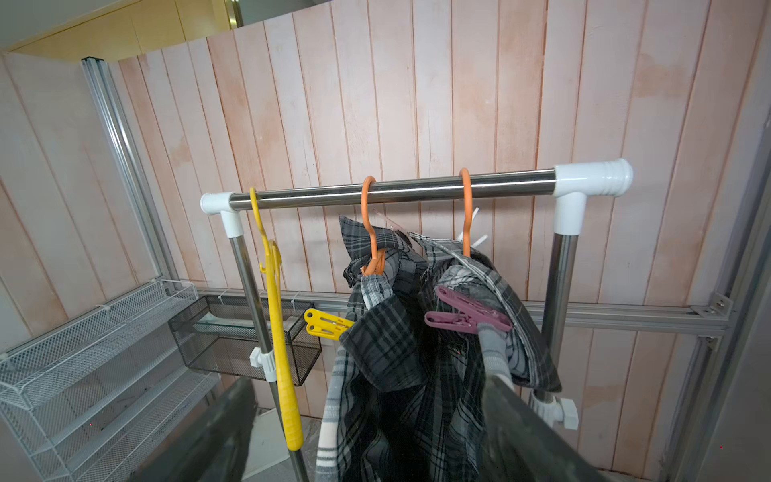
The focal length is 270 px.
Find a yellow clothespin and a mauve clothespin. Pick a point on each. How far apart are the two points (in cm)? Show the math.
Yellow clothespin: pixel (325, 323), depth ≈ 24.8 cm
Mauve clothespin: pixel (467, 312), depth ≈ 19.7 cm
Offset in the image plane ≈ 11.4 cm
Depth offset = 24.8 − 19.7 = 5.1 cm
Distance = √(offset in the image plane² + depth offset²) = √(11.4² + 5.1²) = 12.5 cm
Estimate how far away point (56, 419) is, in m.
0.518
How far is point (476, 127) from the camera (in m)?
0.483
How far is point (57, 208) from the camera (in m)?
0.572
